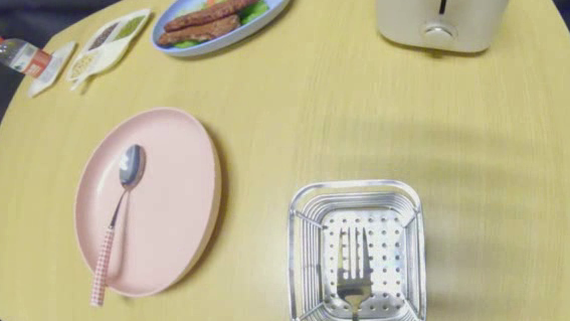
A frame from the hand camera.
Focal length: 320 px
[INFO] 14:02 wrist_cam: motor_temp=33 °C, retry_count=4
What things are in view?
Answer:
A pink plate with a spoon, a metal basket with a fork, a plate of food, a divided white dish, a bottle and a white appliance are on a table.
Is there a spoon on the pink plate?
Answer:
Yes, there is.
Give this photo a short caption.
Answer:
Tableware and food on a wooden table
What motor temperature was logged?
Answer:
33 °C
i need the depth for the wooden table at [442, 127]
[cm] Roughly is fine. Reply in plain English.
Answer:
Roughly 27 centimetres from the viewpoint.
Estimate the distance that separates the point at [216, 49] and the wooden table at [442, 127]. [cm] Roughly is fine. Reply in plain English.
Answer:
Straight line: 28 centimetres.
